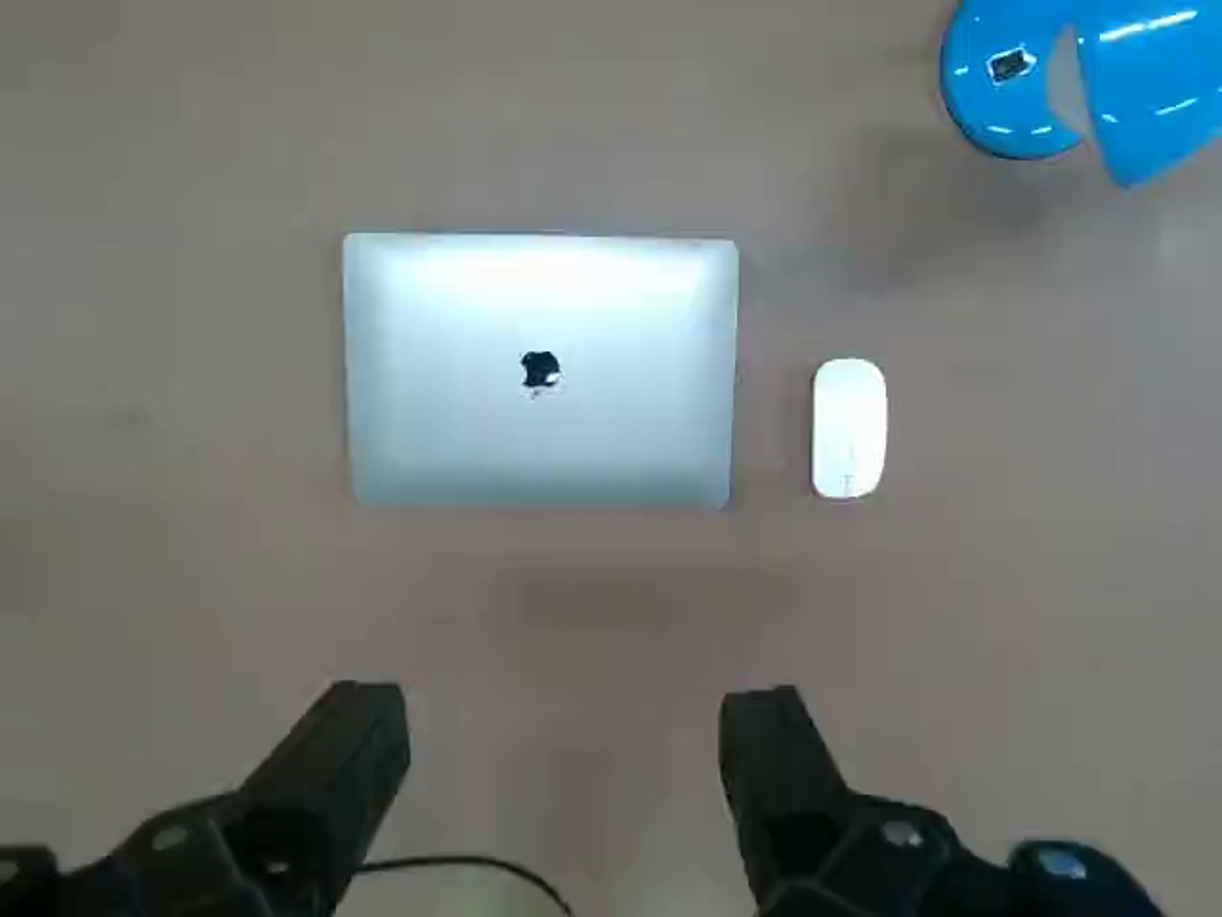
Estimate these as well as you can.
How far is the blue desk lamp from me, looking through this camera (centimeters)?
Roughly 54.4 cm
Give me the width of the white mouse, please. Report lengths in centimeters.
Roughly 6.2 cm
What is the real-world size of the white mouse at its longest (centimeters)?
Roughly 11.4 cm
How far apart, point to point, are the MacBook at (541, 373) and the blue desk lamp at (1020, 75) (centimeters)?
Roughly 42.2 cm
